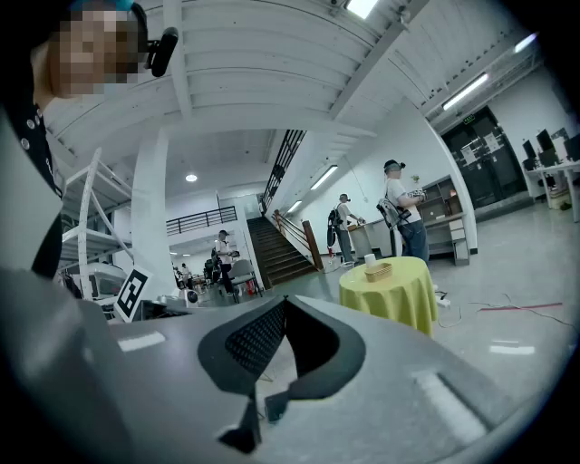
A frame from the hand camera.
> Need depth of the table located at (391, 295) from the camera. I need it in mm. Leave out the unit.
514
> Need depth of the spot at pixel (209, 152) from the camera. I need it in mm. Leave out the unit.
5134
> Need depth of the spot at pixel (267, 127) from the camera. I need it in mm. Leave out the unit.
1505
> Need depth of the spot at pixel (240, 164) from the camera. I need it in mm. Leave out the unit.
6956
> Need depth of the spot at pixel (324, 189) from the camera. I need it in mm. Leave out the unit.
4199
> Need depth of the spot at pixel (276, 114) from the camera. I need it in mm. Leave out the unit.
1382
